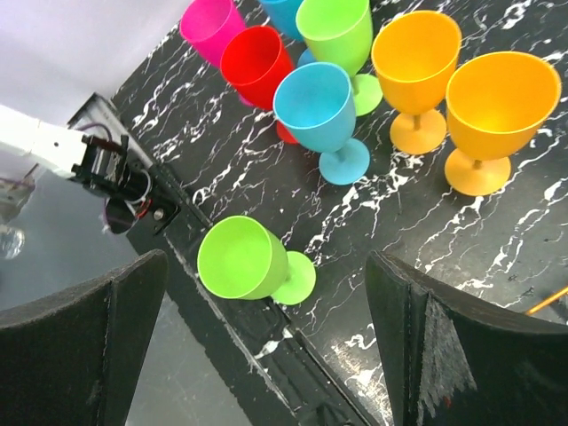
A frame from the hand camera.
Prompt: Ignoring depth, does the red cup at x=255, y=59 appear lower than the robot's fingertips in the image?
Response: No.

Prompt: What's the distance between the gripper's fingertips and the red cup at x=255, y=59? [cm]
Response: The gap is 38.1 cm.

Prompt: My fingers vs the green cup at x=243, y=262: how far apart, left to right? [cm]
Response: That's 3.6 cm left.

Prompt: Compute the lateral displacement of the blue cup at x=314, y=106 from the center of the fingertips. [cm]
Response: Something like 5.0 cm right.

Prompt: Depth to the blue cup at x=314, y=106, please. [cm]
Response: 43.0 cm, roughly.

